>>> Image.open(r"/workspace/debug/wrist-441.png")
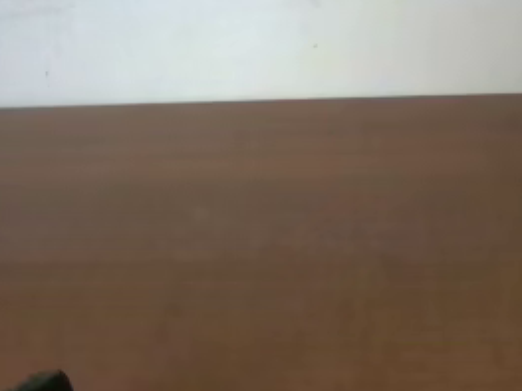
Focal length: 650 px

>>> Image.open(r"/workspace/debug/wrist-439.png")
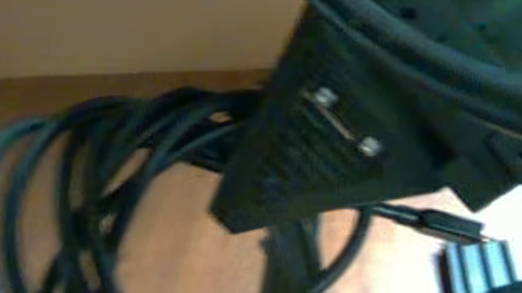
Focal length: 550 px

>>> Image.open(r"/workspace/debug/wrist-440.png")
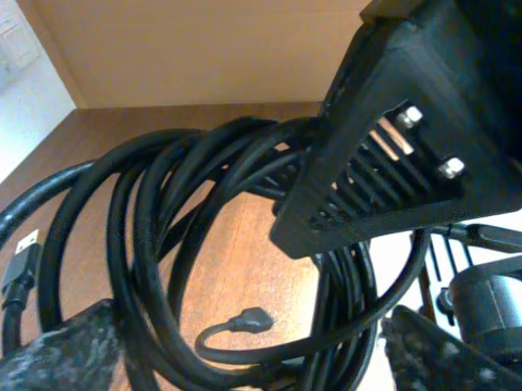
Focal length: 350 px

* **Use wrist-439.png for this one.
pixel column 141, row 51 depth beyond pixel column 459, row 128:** 740 millimeters.
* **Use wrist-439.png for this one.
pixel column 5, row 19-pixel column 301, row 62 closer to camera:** Pixel column 301, row 62.
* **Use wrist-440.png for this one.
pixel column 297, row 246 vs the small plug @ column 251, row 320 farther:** The small plug @ column 251, row 320.
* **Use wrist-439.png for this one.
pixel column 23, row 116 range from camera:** 824 millimeters.
